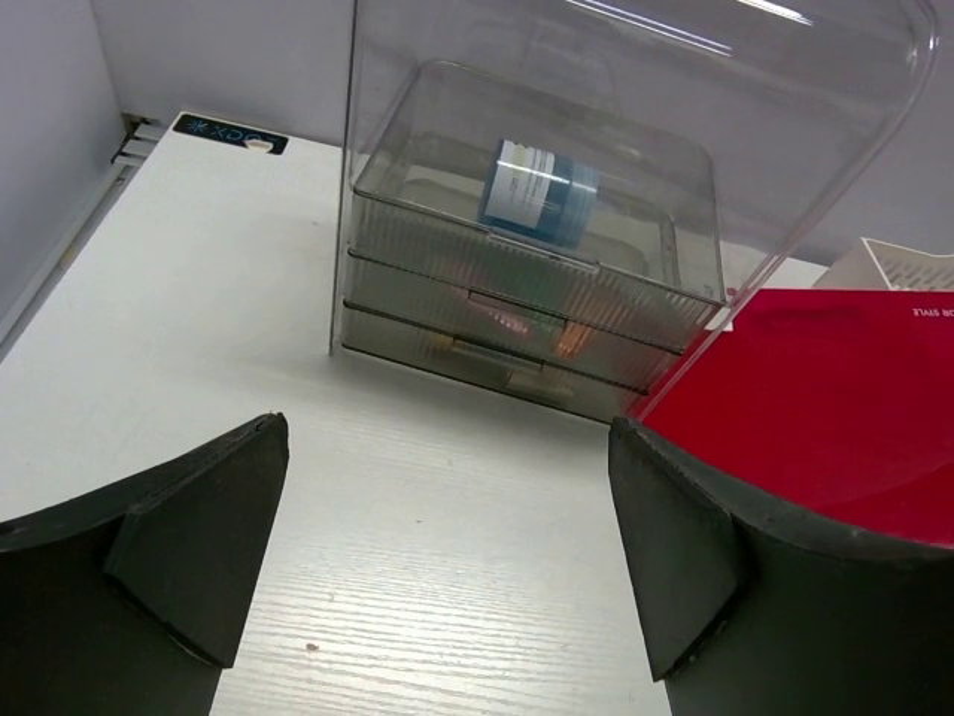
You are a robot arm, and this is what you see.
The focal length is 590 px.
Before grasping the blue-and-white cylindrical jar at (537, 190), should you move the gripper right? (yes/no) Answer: Yes.
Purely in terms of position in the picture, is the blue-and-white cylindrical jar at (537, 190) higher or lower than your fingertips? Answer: Higher.
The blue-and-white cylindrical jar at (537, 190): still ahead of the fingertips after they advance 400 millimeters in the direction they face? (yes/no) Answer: No.
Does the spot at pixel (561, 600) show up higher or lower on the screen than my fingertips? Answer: Lower.
